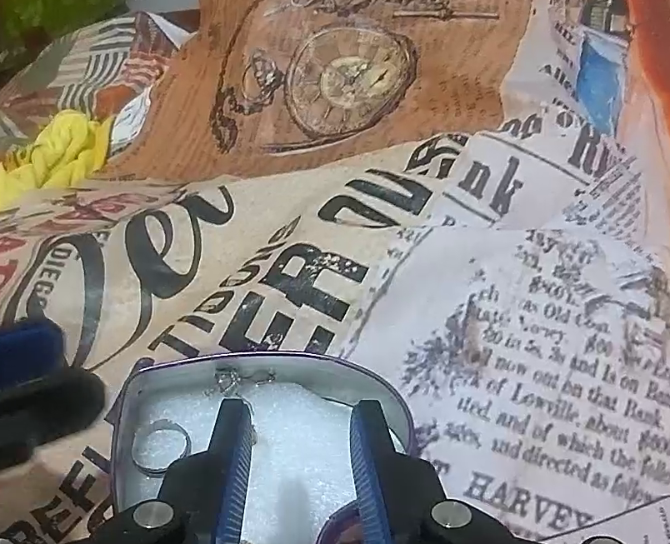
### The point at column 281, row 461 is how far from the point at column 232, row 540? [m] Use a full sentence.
The real-world distance between the point at column 232, row 540 and the point at column 281, row 461 is approximately 0.085 m.

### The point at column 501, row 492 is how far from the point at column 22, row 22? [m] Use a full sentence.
The real-world distance between the point at column 22, row 22 and the point at column 501, row 492 is approximately 1.582 m.

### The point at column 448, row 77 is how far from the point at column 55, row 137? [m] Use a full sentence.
The real-world distance between the point at column 55, row 137 and the point at column 448, row 77 is approximately 0.442 m.

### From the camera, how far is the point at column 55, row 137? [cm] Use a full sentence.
The estimated depth of the point at column 55, row 137 from the camera is 53.0 cm.

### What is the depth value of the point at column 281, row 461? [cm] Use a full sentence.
The camera is separated from the point at column 281, row 461 by 16.1 cm.

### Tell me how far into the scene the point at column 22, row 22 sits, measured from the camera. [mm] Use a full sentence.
The point at column 22, row 22 has a depth from the camera of 1149 mm.

